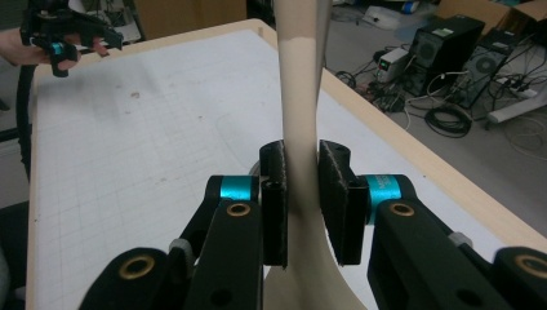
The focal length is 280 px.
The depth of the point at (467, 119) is 1.5 m.
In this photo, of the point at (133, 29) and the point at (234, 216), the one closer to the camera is the point at (234, 216).
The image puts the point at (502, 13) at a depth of 1.8 m.
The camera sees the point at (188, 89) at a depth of 0.6 m.
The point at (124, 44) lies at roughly 1.9 m from the camera.
